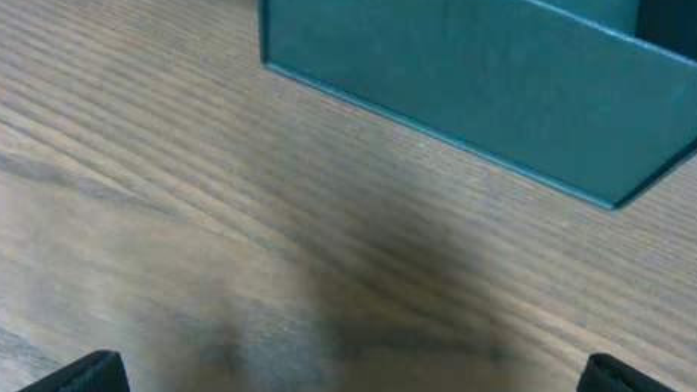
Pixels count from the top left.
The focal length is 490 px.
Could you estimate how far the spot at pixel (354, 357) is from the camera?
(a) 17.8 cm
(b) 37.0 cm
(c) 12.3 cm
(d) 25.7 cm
(a) 17.8 cm
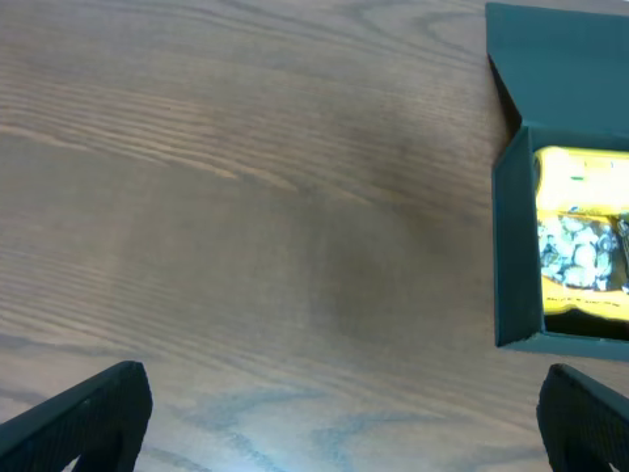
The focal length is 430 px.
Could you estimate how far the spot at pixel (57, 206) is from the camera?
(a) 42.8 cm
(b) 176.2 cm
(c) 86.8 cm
(a) 42.8 cm
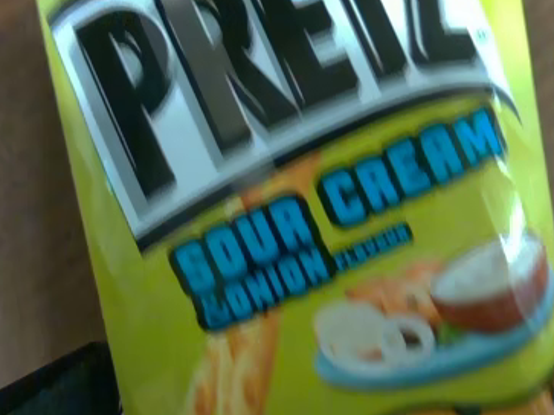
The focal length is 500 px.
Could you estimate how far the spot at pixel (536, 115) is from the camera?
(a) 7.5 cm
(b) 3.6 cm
(a) 7.5 cm
